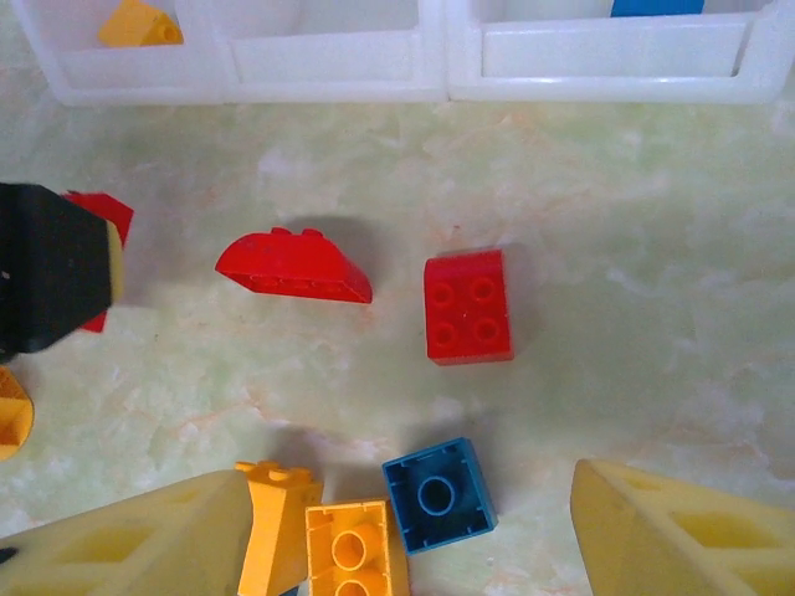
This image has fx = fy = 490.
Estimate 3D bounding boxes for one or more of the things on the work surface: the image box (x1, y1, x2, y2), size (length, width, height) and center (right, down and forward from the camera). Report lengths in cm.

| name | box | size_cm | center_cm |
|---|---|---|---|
| red toy block | [216, 227, 373, 303] | [6.2, 2.4, 3.2] | [-4.3, -1.3, 21.9] |

